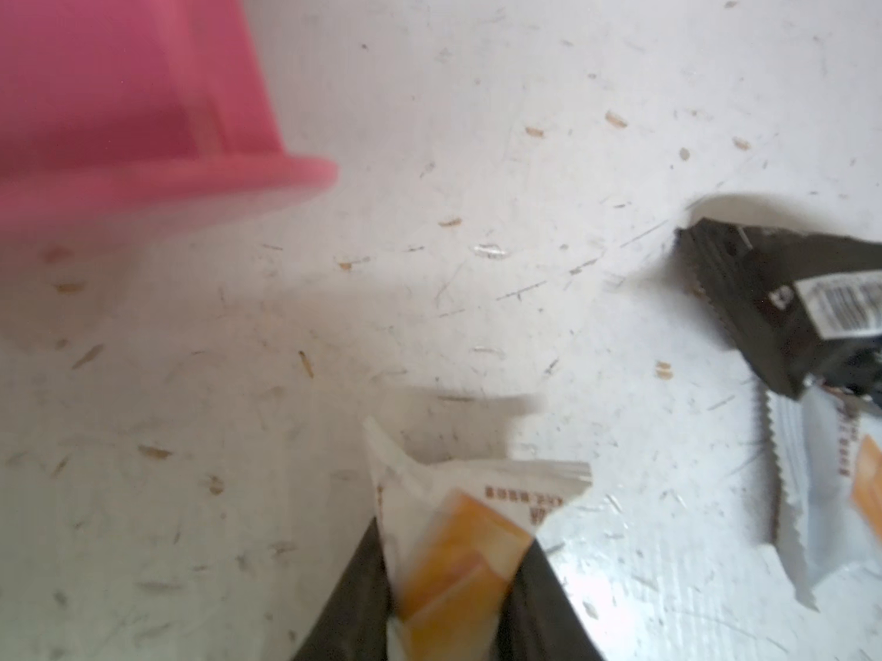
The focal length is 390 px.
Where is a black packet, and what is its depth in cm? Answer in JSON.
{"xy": [837, 312], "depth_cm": 8.6}
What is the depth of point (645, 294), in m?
0.11
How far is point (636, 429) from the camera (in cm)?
11.0
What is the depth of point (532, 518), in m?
0.07
